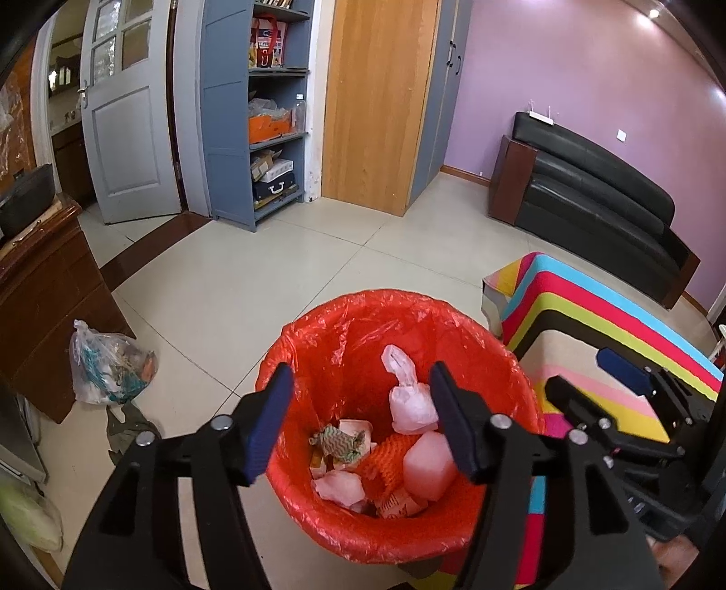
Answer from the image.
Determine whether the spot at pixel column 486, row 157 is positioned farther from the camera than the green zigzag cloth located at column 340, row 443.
yep
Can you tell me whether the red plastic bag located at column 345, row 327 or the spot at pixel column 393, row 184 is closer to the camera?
the red plastic bag located at column 345, row 327
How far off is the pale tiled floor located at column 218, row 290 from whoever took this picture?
~90.4 centimetres
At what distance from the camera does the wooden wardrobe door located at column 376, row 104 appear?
~110.3 centimetres
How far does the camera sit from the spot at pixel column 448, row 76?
~120.0 centimetres
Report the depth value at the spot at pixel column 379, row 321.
~31.7 centimetres
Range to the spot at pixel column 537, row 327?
~33.8 centimetres
